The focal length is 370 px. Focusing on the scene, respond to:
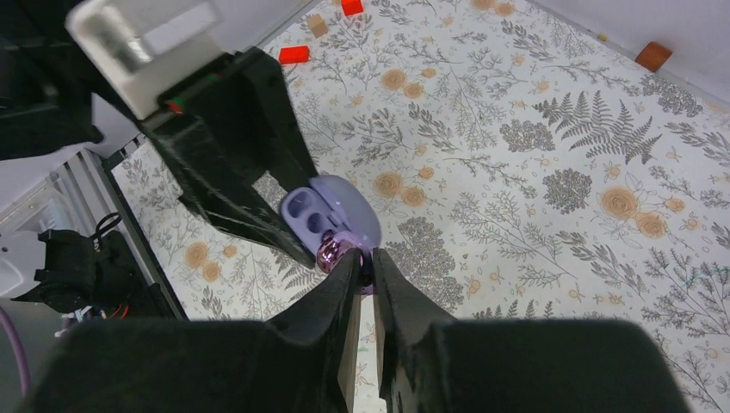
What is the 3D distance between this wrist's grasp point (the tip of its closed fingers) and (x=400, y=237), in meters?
0.347

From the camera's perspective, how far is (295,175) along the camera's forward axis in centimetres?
24.8

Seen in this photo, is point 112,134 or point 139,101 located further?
point 112,134

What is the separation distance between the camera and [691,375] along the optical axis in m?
0.374

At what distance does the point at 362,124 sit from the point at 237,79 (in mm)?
375

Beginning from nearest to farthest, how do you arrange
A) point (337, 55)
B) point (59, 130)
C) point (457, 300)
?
point (59, 130) < point (457, 300) < point (337, 55)

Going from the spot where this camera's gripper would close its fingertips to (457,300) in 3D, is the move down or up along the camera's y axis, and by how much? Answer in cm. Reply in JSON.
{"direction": "down", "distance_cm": 9.1}

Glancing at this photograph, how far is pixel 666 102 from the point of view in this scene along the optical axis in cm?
47.9

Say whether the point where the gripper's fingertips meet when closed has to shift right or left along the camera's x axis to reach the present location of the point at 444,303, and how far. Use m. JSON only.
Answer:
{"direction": "right", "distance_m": 0.093}

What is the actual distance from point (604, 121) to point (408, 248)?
30.9cm

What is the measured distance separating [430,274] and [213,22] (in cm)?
37.6

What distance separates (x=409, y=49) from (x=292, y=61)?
0.204m

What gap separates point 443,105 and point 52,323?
68.2 cm

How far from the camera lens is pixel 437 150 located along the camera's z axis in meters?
0.527

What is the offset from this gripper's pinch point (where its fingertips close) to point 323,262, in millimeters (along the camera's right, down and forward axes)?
(-27, 14, 80)

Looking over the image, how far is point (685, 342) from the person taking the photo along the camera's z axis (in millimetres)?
385

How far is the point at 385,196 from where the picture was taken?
1.705 ft

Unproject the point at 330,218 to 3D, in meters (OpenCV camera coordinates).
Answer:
(-0.024, 0.005, 0.237)

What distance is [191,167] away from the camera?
19.4cm

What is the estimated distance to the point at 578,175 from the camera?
1.544 feet

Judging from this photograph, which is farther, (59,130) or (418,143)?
(418,143)

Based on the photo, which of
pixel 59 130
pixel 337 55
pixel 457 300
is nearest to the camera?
pixel 59 130

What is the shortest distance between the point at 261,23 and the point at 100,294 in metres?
0.567

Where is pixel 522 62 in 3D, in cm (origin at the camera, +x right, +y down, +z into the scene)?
(22.8, -22.0, 54.8)

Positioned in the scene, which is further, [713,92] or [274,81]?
[713,92]

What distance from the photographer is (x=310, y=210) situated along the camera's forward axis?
0.768 feet

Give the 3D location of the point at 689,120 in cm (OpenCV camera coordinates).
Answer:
(40.5, -11.3, 46.5)
